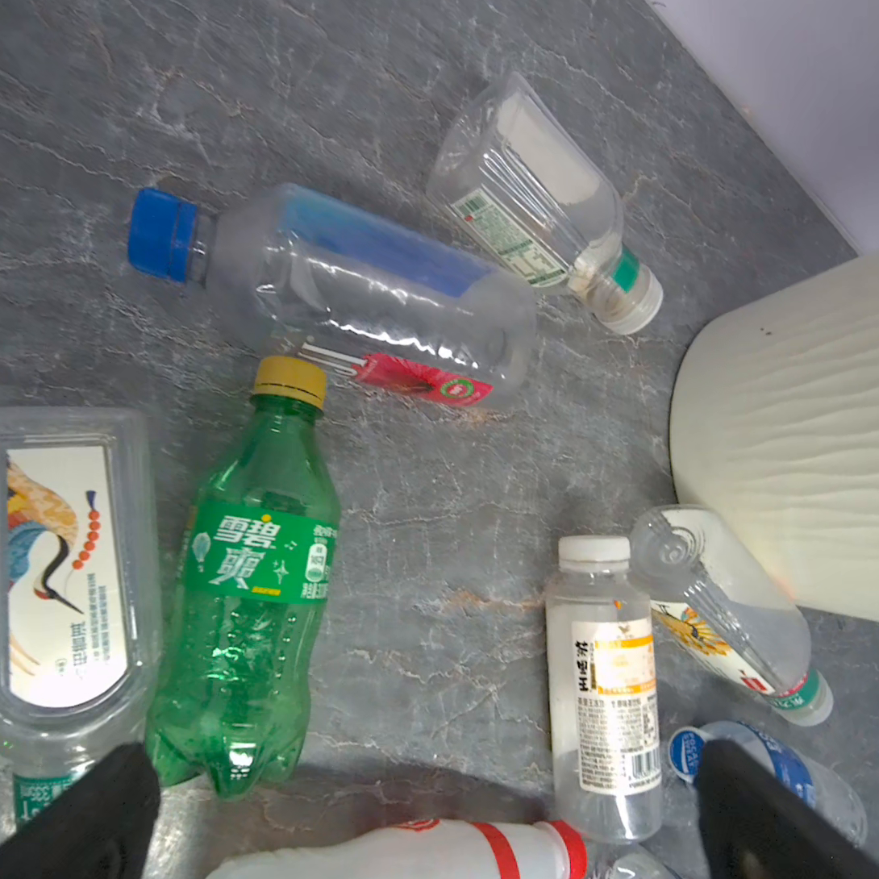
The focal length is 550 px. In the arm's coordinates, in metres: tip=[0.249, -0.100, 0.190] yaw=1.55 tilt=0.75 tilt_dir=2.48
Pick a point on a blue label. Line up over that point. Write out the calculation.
Blue label: at (325, 221)
Where the gripper would land: (243, 651)
Error right in the picture ≈ 0.026 m
Error up in the picture ≈ 0.158 m
Picture right, in the arm's axes = (cos(yaw), sin(yaw)) = (cos(1.55), sin(1.55)) = (0.021, 1.000)
Picture up, in the arm's axes = (-sin(yaw), cos(yaw)) = (-1.000, 0.021)
Move = error right × picture right + error up × picture up = 0.026 × (0.021, 1.000) + 0.158 × (-1.000, 0.021) = (-0.157, 0.029) m
Target = tip + move = (0.249, -0.100) + (-0.157, 0.029) = (0.092, -0.071) m
Distance to move = √((-0.157)² + 0.029²) = 0.160 m
Lined up before the move (within 0.02 m)? 0.160 ≥ 0.02, so no
